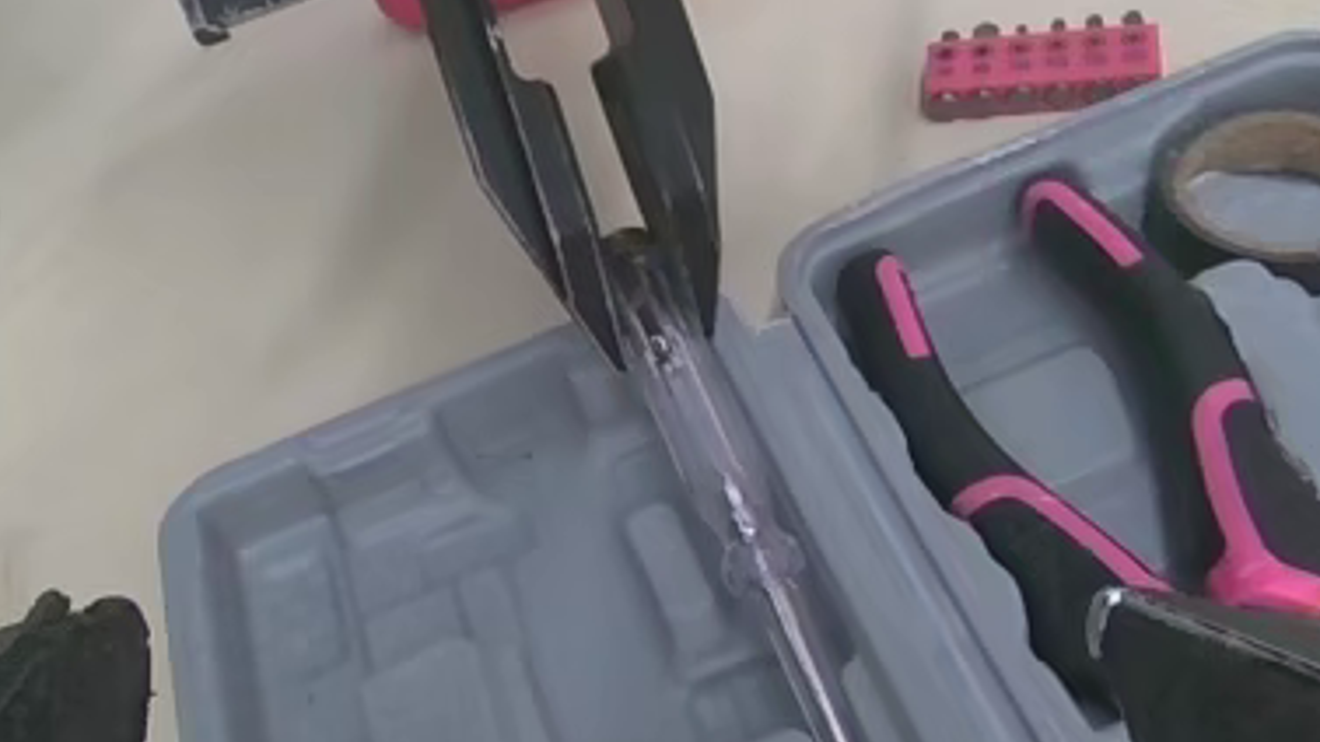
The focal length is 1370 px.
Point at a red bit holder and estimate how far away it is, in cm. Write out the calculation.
Pixel: (996, 71)
Opposite edges: (923, 77), (1160, 55)
Size in pixels = √((1160 − 923)² + (77 − 55)²) = 238 px
Physical size ≈ 4.8 cm
Depth = focal length × physical size ÷ size in pixels = 1370 × 4.8 ÷ 238 = 27.6 cm
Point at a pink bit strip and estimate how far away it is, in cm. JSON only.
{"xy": [996, 491], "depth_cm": 21.7}
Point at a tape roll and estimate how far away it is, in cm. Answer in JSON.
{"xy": [1276, 141], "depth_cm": 25.1}
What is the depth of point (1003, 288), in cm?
25.3
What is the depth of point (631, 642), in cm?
22.5
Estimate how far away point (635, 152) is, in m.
0.231
